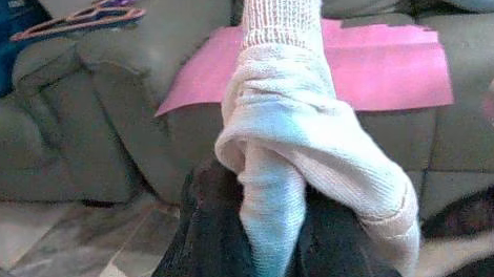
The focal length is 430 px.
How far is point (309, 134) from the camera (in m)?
0.069
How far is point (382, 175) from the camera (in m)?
0.071
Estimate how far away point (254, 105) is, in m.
0.074
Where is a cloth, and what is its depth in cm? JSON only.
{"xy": [290, 136], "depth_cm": 6.9}
